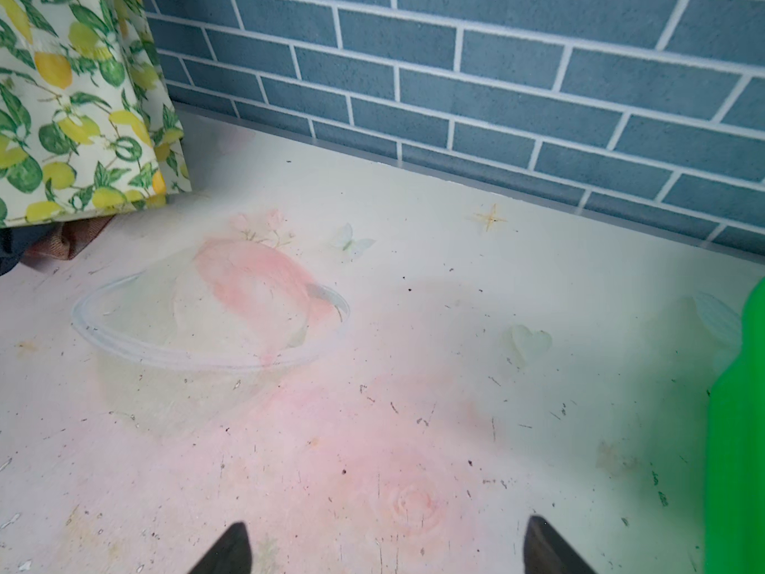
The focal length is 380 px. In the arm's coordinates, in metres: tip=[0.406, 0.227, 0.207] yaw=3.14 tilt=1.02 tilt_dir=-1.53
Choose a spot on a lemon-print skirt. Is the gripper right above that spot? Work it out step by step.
Lemon-print skirt: at (9, 73)
Going straight down, the gripper lands at: (399, 555)
Offset right in the picture ≈ -0.282 m
Offset up in the picture ≈ 0.300 m
Picture right, in the arm's axes = (cos(yaw), sin(yaw)) = (cos(3.14), sin(3.14)) = (-1.000, 0.002)
Picture up, in the arm's axes = (-sin(yaw), cos(yaw)) = (-0.002, -1.000)
Move = offset right × picture right + offset up × picture up = -0.282 × (-1.000, 0.002) + 0.300 × (-0.002, -1.000) = (0.281, -0.301) m
New position = tip + move = (0.406, 0.227) + (0.281, -0.301) = (0.687, -0.074) m
Distance to move = √(0.281² + (-0.301)²) = 0.412 m
Lined up (within 0.02 m)? 0.412 ≥ 0.02, so no
